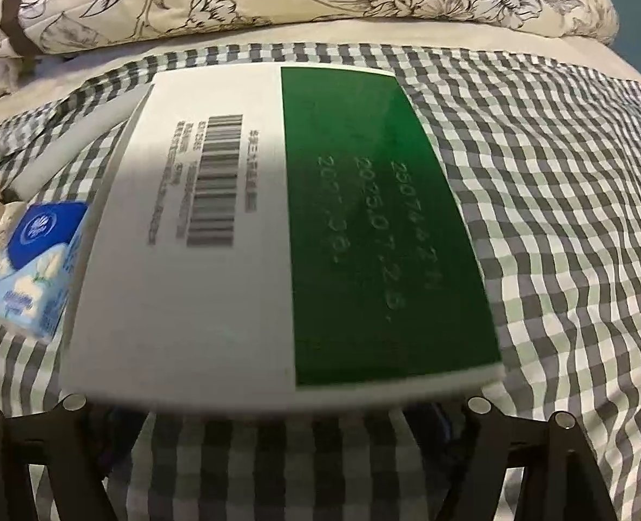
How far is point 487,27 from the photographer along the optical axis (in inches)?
11.65

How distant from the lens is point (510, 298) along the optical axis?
0.128 metres

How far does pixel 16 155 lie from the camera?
0.190 metres

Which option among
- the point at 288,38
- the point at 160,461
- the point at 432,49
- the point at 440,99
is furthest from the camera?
the point at 288,38

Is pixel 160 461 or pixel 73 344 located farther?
pixel 160 461

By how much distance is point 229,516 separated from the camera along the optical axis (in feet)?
0.276

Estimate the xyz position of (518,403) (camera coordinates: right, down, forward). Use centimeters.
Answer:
(7.8, 5.5, 10.4)

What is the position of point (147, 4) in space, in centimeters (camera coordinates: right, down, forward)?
(-15.7, -24.6, 21.7)

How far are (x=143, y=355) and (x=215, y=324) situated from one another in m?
0.018

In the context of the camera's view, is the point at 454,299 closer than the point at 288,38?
Yes

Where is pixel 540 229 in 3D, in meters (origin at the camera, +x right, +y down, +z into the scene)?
(0.115, -0.014, 0.146)

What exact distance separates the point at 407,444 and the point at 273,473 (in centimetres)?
4.5

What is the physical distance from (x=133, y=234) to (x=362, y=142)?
0.074 m

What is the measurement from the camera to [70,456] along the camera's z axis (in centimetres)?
4.7

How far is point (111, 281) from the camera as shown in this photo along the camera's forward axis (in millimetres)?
70

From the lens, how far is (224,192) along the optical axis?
3.40 inches

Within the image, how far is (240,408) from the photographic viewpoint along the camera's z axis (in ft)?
0.203

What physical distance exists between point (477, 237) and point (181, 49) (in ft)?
1.077

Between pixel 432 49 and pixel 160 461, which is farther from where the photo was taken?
pixel 432 49

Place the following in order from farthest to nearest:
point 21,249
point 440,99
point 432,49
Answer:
1. point 432,49
2. point 440,99
3. point 21,249

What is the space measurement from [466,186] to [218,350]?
146mm

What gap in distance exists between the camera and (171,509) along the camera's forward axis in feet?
0.272

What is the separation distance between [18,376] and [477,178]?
9.99 inches
